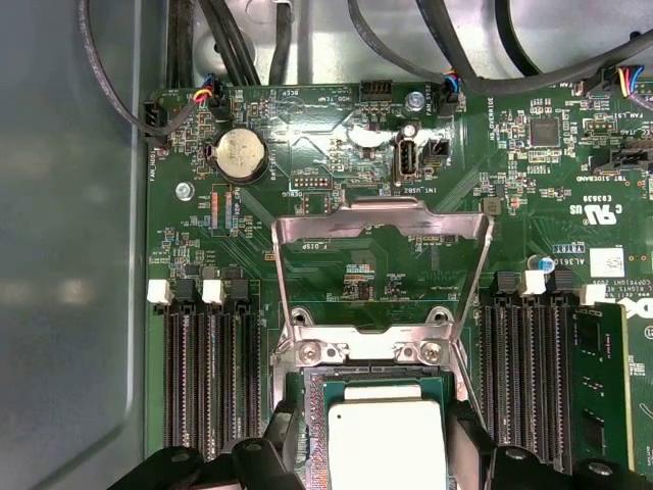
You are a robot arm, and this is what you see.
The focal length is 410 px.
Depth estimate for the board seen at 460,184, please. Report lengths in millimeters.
162
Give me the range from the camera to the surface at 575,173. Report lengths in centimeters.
16
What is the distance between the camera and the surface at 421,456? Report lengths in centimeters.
15
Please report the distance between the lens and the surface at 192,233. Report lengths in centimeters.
16
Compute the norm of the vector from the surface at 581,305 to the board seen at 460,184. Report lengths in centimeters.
6
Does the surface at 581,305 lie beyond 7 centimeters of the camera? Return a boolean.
true
